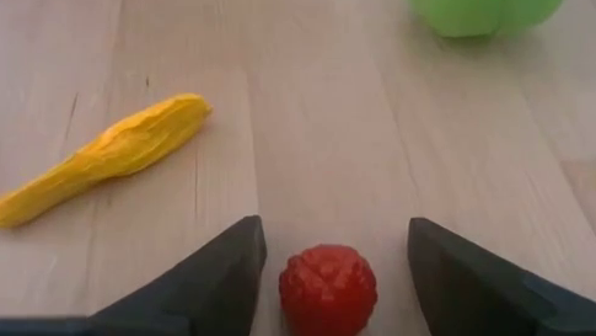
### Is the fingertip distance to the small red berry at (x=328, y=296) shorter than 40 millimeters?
Yes

